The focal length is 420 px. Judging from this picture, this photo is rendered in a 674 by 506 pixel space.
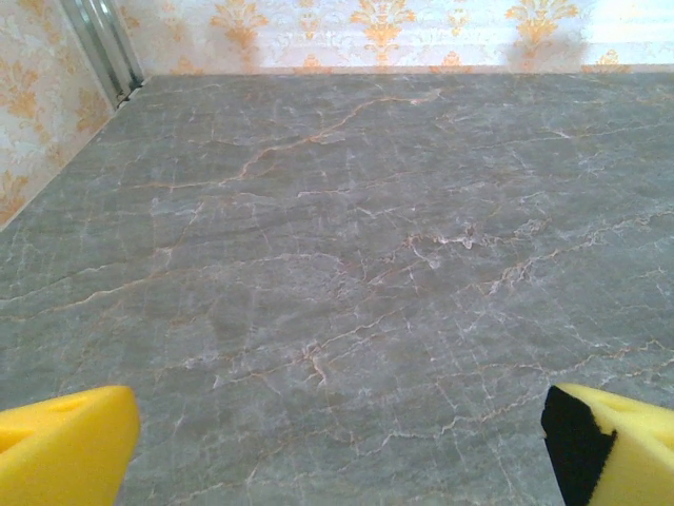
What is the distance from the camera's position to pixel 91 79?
1.424 ft

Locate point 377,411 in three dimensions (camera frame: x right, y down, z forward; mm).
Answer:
(19, 66, 172)

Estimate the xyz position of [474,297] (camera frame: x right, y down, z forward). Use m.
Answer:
(0.072, 0.022, 0.208)

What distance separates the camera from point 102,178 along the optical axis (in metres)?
0.305

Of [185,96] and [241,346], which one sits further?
[185,96]

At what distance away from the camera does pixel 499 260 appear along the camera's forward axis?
8.77 inches

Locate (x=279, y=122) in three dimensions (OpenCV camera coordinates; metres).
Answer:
(-0.043, -0.108, 0.341)

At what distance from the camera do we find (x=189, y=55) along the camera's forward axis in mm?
445

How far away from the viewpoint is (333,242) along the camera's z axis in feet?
0.791

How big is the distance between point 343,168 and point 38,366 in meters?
0.211

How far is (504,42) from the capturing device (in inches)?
15.33

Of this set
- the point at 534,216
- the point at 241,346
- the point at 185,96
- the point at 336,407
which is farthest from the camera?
the point at 185,96

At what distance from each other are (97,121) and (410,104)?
1.093ft

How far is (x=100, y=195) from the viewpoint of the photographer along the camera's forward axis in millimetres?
291

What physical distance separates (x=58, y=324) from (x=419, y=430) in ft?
0.621

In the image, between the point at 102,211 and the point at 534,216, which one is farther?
the point at 102,211

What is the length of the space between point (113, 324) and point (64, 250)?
0.077 m

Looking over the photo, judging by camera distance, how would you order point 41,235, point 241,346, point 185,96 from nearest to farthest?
point 241,346 → point 41,235 → point 185,96

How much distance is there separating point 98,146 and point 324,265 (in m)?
0.237

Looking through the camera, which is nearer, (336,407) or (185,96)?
(336,407)

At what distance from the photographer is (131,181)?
29.9 centimetres

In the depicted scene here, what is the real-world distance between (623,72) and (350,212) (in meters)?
0.291

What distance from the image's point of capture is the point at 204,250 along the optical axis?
0.245 metres
